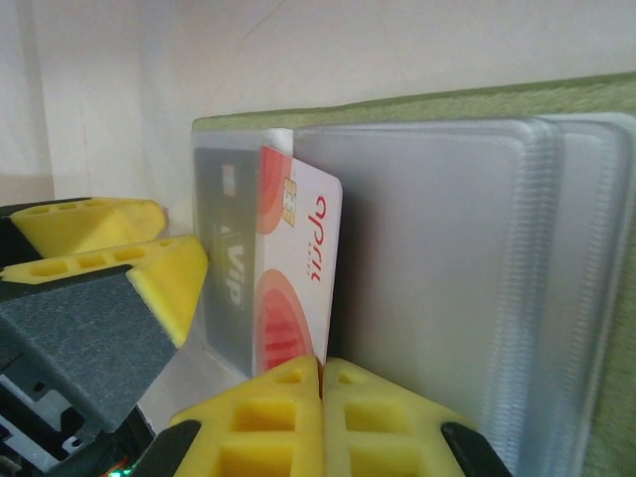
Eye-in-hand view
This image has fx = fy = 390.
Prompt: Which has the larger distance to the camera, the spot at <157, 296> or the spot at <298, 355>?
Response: the spot at <157, 296>

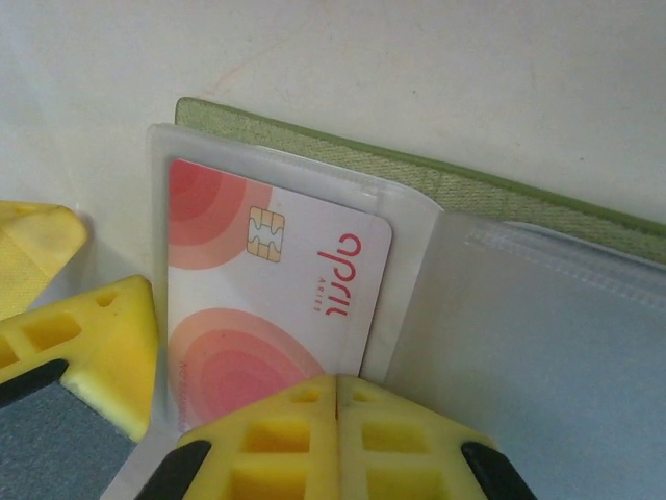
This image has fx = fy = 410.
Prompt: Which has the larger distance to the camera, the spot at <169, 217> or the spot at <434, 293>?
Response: the spot at <169, 217>

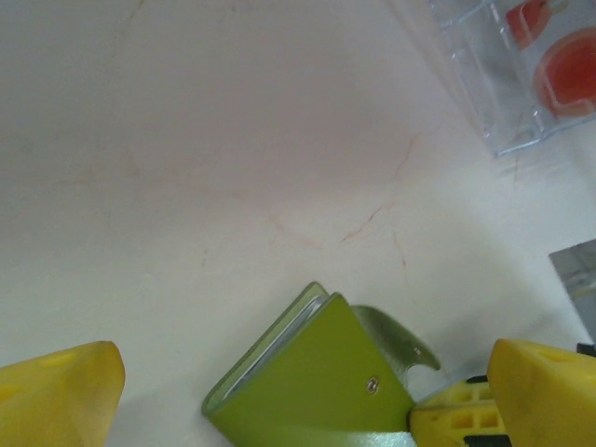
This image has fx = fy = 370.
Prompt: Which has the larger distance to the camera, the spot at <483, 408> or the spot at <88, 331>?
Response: the spot at <483, 408>

